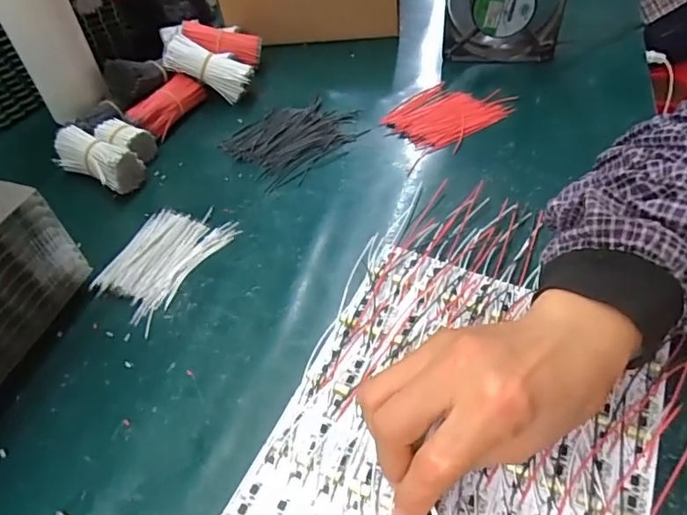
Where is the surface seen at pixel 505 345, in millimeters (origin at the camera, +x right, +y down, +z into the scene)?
(75, 41, 229)

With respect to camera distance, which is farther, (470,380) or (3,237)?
(3,237)

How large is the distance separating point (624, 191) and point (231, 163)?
33.3cm

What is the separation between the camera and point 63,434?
0.996 feet

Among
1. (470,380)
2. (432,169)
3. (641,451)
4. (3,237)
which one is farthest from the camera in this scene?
(432,169)

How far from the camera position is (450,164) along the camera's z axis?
445mm

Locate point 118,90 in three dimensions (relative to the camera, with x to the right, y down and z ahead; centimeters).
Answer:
(-23.5, -17.5, 51.5)

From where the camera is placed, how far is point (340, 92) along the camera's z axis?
544 mm

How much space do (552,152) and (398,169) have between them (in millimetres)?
141

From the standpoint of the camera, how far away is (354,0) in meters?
0.583

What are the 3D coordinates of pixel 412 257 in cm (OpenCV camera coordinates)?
(5.1, 0.0, 36.9)

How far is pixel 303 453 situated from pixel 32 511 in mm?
152

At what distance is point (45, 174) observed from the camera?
0.515 metres

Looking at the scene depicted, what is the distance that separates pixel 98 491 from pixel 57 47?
424mm

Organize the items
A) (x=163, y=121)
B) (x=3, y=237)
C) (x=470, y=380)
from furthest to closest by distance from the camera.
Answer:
(x=163, y=121) > (x=3, y=237) > (x=470, y=380)

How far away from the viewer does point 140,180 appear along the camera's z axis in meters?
0.464

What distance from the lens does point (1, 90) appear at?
54.4 centimetres

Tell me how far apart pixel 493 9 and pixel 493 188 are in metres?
0.216

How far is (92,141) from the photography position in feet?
1.525

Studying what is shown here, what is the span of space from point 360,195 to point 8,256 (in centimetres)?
26.2

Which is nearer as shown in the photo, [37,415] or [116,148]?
[37,415]

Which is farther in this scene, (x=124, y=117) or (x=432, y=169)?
(x=124, y=117)

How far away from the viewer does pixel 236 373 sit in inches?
12.79
